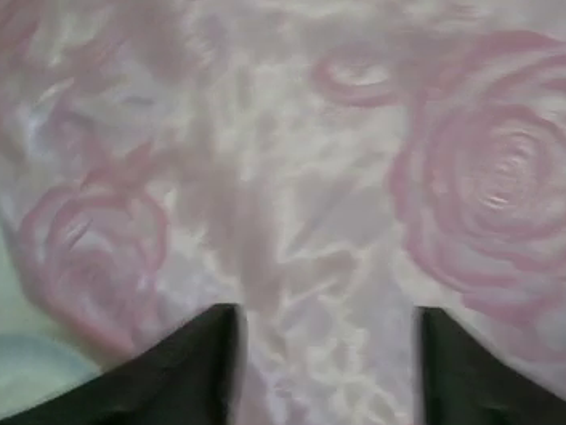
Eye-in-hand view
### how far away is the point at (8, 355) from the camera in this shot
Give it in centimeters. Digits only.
38.8

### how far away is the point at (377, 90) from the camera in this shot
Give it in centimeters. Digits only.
31.1

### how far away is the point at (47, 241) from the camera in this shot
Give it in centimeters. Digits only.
41.1

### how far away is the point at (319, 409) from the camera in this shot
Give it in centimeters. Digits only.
32.1

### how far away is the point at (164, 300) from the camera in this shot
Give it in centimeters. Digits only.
36.7

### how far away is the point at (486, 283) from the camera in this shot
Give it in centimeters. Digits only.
29.1

